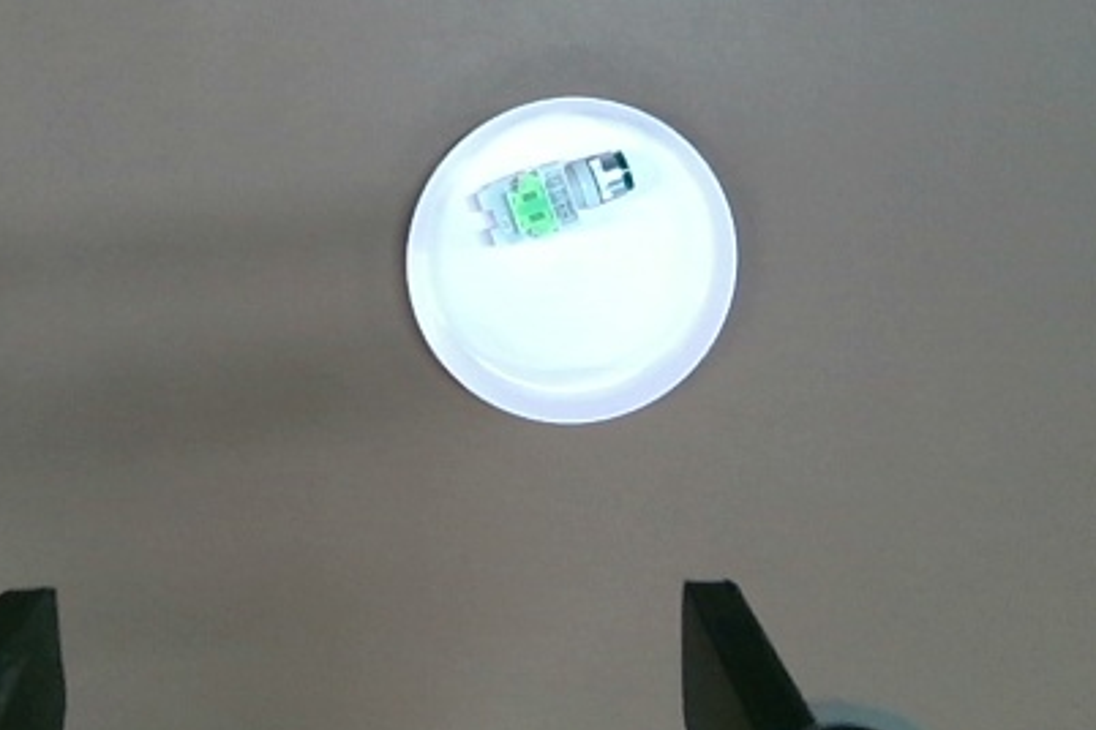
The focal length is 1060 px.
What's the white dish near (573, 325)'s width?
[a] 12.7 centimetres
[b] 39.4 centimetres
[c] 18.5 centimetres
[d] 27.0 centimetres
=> [c] 18.5 centimetres
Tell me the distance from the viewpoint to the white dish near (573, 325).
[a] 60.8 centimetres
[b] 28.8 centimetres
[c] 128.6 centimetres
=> [a] 60.8 centimetres
